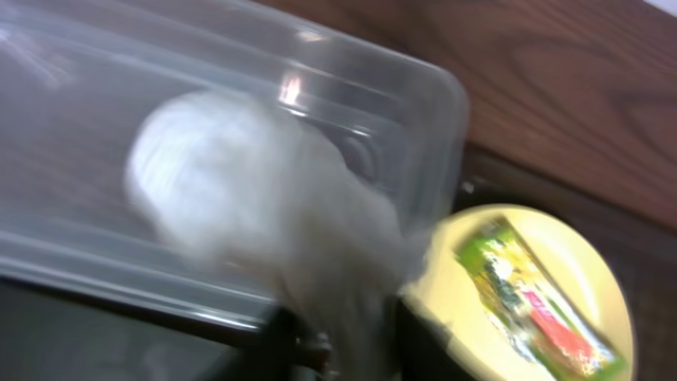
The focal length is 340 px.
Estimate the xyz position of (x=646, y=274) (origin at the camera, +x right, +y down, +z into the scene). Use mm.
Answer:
(245, 67, 273)

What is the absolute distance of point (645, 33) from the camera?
30.0 cm

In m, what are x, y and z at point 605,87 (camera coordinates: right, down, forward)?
(0.225, -0.088, 0.289)

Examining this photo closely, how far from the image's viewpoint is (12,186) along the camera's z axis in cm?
22.0

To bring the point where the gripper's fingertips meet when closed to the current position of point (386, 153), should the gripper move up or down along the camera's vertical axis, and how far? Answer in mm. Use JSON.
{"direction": "up", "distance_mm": 61}

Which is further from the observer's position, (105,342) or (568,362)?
(568,362)

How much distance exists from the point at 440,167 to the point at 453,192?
0.021m

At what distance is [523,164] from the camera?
0.269m

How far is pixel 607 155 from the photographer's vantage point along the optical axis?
282 millimetres

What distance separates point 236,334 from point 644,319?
0.312 meters

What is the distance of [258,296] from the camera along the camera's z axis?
233 millimetres

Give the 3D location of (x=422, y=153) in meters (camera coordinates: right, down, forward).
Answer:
(0.061, -0.028, 0.259)

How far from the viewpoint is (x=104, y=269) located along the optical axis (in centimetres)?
22.2

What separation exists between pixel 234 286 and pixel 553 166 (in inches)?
10.24

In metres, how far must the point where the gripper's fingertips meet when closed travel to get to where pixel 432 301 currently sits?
0.170

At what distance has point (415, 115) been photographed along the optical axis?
26.2 cm

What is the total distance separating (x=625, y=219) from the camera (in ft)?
0.904

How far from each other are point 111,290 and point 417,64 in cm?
27.0

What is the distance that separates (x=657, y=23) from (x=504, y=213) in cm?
24.4

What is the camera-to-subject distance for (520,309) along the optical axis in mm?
241

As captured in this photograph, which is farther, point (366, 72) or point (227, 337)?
point (366, 72)

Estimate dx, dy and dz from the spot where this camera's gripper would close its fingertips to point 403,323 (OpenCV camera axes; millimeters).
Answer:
(16, -1, -11)

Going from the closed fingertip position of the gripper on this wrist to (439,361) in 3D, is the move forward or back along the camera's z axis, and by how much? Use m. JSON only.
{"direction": "back", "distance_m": 0.036}

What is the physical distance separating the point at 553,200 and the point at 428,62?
0.146m
